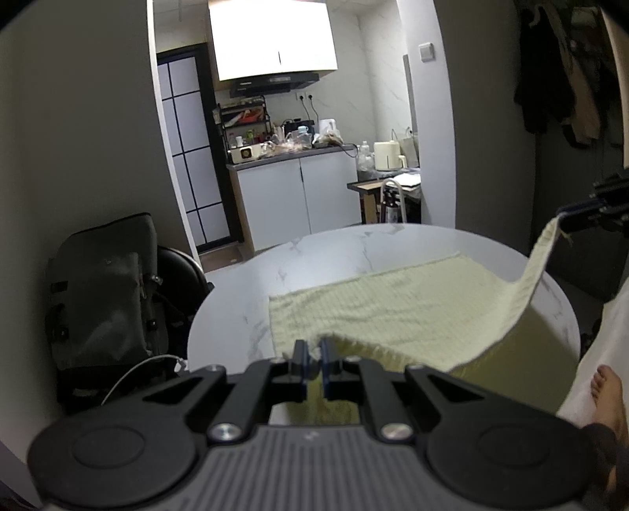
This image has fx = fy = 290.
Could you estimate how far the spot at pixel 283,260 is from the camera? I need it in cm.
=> Close to 56.2 cm.
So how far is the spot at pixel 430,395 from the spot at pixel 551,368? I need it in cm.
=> I'd say 27.4 cm.
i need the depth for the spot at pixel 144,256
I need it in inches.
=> The depth is 26.4 in.
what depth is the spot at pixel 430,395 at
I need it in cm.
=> About 7.1 cm.
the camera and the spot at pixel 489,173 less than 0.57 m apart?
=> Nope.
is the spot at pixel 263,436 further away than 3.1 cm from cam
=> Yep.
